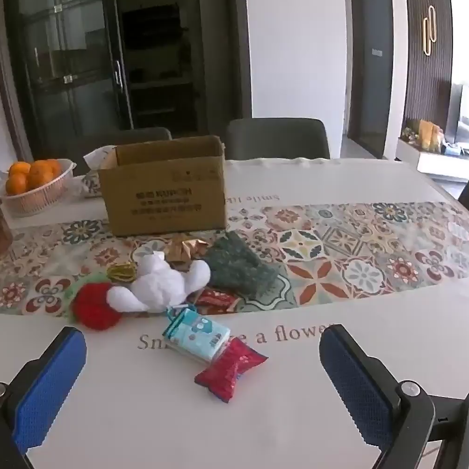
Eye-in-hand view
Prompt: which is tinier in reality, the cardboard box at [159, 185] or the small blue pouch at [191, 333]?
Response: small blue pouch

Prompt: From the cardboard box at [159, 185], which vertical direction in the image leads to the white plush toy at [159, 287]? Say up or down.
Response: down

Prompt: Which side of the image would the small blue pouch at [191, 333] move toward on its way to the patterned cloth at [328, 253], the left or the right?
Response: right

